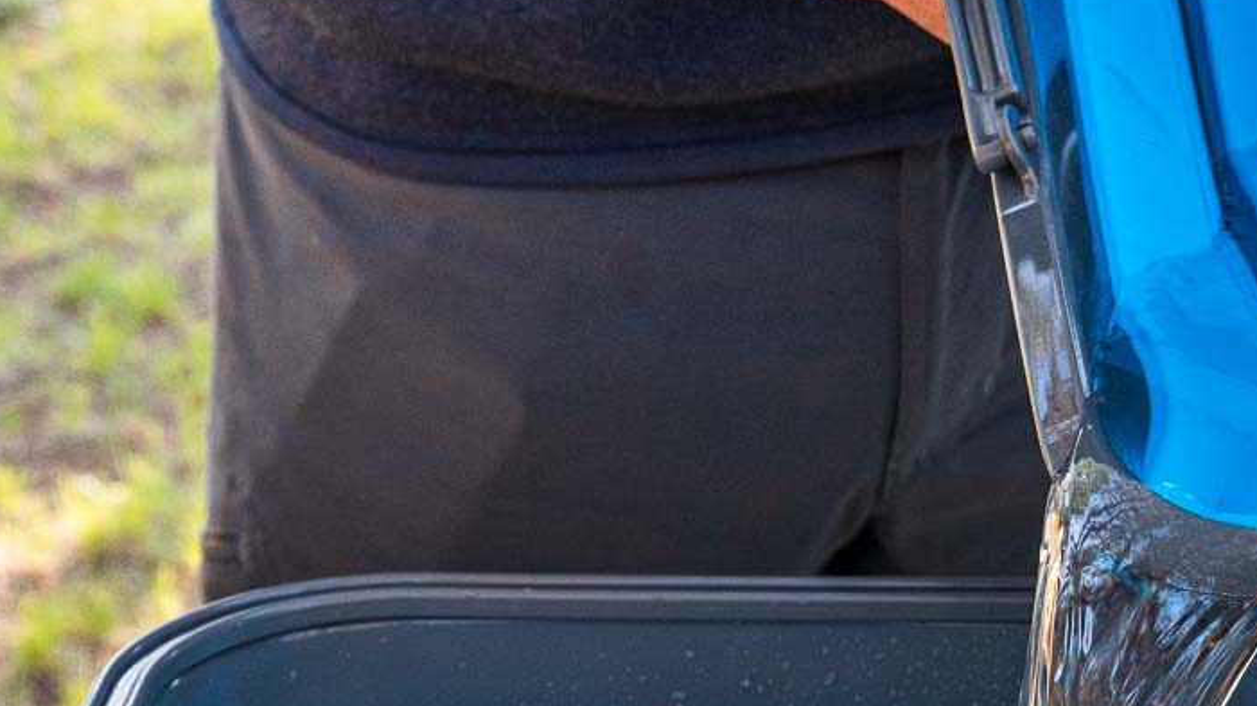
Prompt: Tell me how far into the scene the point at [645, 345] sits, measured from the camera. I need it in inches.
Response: ~55.2 inches

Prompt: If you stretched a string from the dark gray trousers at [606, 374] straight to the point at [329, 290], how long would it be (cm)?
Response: ~9.0 centimetres

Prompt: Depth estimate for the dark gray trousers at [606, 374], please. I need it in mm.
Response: ~1409 millimetres

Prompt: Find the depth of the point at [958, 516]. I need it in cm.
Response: ~146.3 centimetres

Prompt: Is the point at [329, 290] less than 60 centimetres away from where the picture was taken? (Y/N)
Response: N

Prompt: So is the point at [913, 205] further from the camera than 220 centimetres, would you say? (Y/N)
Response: N

